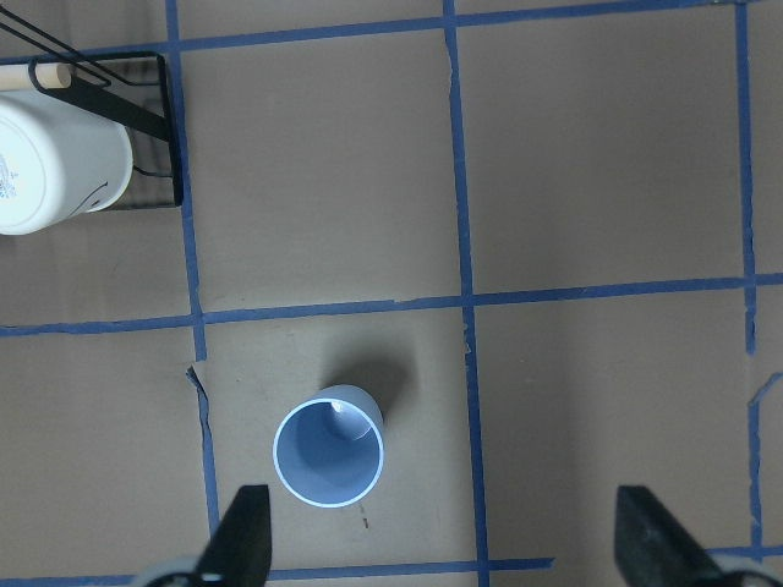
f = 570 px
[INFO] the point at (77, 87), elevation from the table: 153 mm.
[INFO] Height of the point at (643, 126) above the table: 0 mm.
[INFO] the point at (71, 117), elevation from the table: 135 mm.
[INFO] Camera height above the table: 496 mm.
